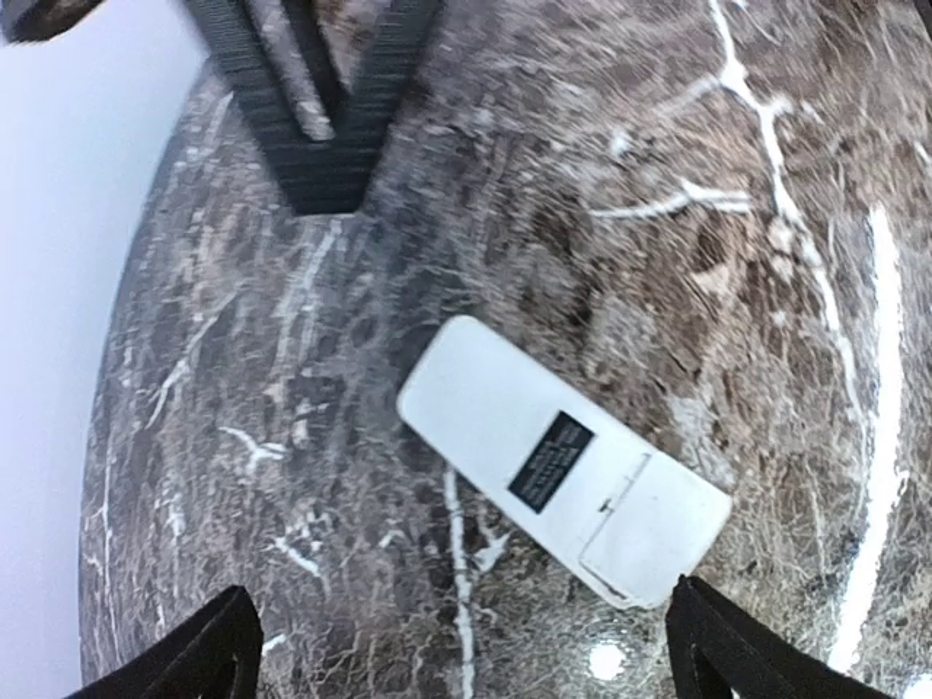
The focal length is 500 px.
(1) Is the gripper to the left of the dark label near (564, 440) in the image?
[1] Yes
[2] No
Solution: 1
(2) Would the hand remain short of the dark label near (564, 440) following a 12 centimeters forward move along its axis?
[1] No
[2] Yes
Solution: 1
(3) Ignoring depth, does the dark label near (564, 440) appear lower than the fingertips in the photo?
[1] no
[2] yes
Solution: 1
